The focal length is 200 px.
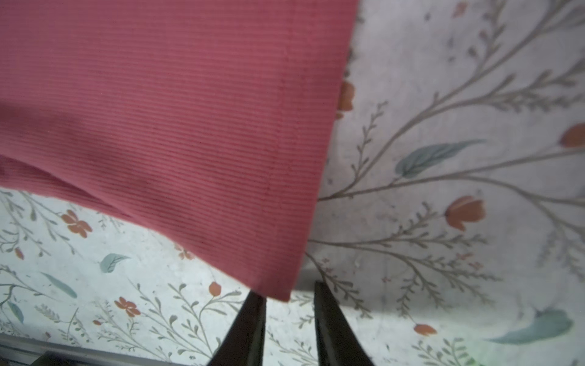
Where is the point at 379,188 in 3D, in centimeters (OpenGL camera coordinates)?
(3.2, -0.3, -7.2)

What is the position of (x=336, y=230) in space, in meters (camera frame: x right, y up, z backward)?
(0.019, -0.019, -0.083)

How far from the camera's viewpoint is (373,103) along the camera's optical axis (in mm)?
63

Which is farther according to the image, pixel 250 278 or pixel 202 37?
pixel 250 278

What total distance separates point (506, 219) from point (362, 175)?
4.8 centimetres

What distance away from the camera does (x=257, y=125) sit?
66 millimetres

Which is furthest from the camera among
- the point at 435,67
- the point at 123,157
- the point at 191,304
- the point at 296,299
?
the point at 191,304

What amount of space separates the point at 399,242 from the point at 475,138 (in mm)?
41

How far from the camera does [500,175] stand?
2.47 inches

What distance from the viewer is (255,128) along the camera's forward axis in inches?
2.60

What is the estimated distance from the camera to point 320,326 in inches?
3.37

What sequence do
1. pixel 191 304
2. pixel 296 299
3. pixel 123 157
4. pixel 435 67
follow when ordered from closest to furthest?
pixel 435 67 < pixel 123 157 < pixel 296 299 < pixel 191 304

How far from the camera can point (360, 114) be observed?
0.212ft

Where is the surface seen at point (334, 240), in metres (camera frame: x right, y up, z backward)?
(0.018, -0.024, -0.085)

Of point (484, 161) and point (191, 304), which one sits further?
point (191, 304)

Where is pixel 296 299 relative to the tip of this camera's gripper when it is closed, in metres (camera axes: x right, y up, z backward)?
(0.003, -0.005, -0.008)

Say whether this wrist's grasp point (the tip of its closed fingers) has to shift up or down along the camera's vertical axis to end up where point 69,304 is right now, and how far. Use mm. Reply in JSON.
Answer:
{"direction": "down", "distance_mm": 40}

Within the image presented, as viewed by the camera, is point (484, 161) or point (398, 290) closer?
point (484, 161)

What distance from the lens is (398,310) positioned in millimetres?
91

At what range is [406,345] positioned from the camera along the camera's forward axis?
0.099 m

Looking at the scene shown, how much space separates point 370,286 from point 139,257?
125 millimetres

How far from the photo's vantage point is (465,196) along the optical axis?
67 mm

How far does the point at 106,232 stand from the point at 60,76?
0.256ft

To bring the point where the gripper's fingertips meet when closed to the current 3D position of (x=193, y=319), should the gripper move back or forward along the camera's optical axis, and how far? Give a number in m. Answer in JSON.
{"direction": "forward", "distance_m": 0.035}

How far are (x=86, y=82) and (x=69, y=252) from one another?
11.9 centimetres

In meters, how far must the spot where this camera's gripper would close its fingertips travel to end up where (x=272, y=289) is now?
0.014

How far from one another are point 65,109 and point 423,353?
7.15 inches
